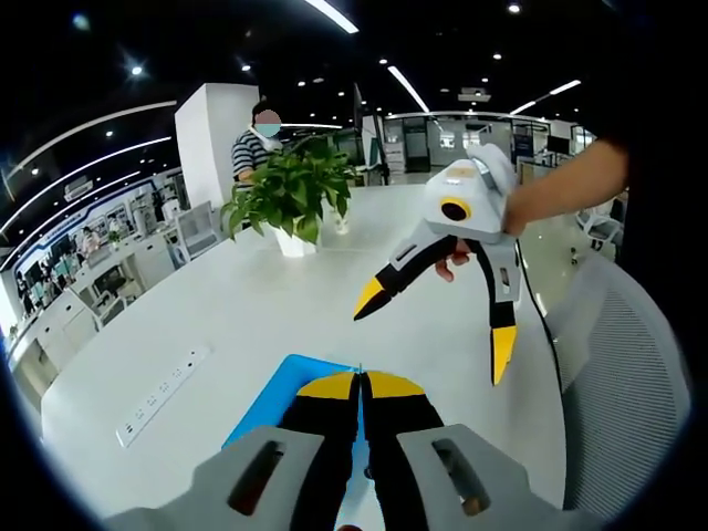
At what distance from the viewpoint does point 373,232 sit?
796 mm

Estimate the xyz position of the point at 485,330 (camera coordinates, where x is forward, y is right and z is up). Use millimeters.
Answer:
(331, 206, -105)

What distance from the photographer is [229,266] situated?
2.351 ft

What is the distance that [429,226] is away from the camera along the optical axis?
0.23 m

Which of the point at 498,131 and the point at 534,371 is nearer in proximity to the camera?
the point at 534,371

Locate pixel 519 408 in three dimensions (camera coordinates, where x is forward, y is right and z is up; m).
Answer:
(0.196, 0.198, -0.176)

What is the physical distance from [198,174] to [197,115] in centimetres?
87.6

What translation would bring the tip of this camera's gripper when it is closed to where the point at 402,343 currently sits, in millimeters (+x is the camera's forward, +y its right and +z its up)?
(227, 64, -61)

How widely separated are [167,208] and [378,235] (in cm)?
319.8

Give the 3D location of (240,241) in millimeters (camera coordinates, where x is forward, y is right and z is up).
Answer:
(953, -528, 109)

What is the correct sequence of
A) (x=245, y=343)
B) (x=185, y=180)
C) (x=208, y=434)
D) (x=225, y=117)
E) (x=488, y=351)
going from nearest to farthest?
1. (x=208, y=434)
2. (x=488, y=351)
3. (x=245, y=343)
4. (x=225, y=117)
5. (x=185, y=180)

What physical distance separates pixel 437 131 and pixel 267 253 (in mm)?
6033

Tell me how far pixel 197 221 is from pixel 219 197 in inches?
28.94

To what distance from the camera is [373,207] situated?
1.13 meters

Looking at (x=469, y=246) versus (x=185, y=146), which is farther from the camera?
(x=185, y=146)

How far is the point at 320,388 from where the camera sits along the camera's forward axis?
0.285 ft

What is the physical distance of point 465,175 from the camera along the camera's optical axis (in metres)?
0.17

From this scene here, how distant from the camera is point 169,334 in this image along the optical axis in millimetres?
404

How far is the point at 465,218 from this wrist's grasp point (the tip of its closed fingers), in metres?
0.14

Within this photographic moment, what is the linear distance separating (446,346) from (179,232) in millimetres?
2430

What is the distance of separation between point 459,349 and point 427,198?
236 millimetres

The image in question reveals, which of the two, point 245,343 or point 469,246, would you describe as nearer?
point 469,246

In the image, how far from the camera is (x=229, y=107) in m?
2.36

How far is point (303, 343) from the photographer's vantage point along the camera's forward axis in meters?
0.37

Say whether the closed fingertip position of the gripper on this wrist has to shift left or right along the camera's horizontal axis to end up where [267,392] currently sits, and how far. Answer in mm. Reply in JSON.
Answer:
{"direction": "left", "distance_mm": 111}

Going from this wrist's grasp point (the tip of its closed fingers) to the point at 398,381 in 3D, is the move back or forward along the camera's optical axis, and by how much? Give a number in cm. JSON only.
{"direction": "back", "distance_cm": 2.3}

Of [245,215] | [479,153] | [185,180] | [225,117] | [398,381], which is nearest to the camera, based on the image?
[398,381]
